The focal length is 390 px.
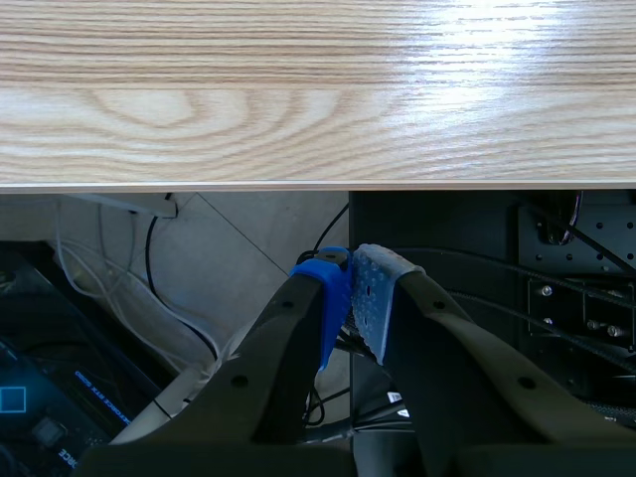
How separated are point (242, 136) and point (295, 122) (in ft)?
0.065

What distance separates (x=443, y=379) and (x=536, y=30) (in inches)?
5.48

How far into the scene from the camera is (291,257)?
85.9 cm

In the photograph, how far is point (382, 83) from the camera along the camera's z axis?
144mm

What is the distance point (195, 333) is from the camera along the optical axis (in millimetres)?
848

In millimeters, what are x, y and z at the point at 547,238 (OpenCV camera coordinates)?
(215, -8, 368)

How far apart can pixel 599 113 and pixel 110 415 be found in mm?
759

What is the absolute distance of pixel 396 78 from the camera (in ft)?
0.474

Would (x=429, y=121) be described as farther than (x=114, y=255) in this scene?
No

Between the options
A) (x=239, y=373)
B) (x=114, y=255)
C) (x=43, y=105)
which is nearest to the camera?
(x=239, y=373)

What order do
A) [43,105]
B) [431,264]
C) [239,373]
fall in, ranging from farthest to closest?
1. [431,264]
2. [43,105]
3. [239,373]

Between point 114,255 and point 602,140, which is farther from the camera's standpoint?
point 114,255

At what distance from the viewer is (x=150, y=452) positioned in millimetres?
44

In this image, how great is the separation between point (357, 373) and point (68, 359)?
56.4 cm

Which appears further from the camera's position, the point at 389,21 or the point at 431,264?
the point at 431,264

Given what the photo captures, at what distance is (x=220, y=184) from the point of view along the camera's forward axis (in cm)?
14.2

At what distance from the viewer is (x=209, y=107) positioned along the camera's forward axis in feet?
0.466

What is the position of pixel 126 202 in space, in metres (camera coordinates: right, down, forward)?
(-0.304, -0.070, 0.610)

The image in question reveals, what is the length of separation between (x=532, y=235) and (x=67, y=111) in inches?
14.74

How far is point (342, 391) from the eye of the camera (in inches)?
33.60

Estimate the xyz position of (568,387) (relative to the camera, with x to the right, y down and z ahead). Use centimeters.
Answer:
(23.7, 13.4, 36.9)

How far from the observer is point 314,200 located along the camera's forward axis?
0.860 metres

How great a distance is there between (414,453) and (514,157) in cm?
33.1
